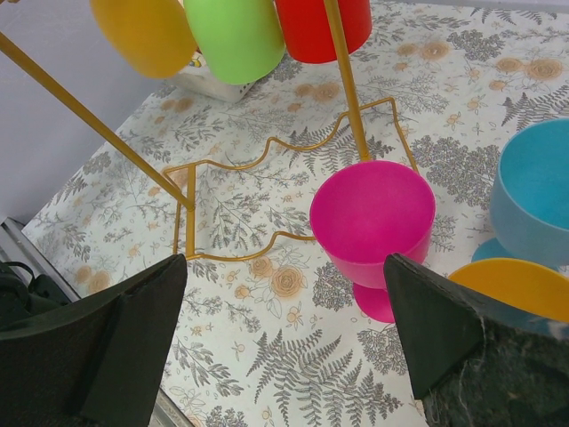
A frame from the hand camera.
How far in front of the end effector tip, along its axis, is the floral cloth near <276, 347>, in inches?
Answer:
2.1
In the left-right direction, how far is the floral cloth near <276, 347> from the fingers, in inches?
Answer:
0.5 left
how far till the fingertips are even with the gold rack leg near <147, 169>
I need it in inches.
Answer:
8.1
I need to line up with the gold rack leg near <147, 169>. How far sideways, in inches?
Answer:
6.1 left
